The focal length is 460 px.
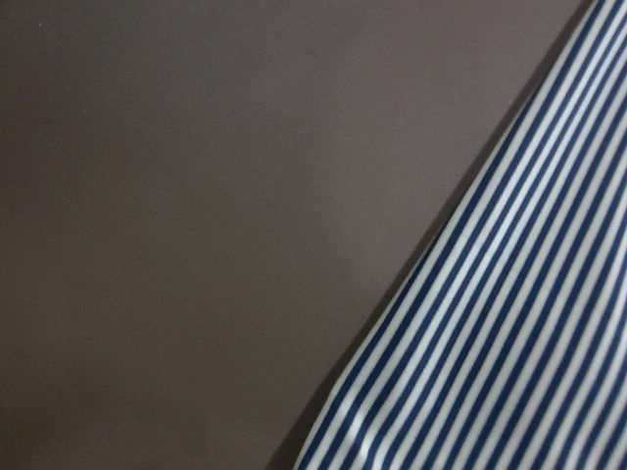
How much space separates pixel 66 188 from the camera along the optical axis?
18.8 centimetres

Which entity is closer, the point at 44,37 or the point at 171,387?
the point at 171,387

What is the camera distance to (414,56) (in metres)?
0.193

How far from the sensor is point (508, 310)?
0.576 ft

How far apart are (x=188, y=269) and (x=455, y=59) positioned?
0.141 meters

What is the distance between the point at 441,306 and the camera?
0.176m

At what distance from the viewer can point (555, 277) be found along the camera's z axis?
177 mm

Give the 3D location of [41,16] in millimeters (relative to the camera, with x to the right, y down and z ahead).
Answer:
(-119, -97, 198)

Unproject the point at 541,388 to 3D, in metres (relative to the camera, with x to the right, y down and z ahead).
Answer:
(0.086, 0.057, 0.172)

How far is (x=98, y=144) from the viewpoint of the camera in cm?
19.0

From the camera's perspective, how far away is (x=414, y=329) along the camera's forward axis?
0.576 feet

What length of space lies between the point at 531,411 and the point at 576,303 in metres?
0.045

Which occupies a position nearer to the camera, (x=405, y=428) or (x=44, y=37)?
(x=405, y=428)

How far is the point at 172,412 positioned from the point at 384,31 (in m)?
0.178

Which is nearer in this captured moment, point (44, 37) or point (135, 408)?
point (135, 408)

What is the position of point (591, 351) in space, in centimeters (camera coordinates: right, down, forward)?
(10.5, 4.3, 17.3)

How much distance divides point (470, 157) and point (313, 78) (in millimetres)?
73

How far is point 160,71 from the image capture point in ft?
0.637

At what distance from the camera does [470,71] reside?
192 mm

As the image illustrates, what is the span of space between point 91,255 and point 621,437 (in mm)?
216

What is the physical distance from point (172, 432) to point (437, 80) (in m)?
0.177
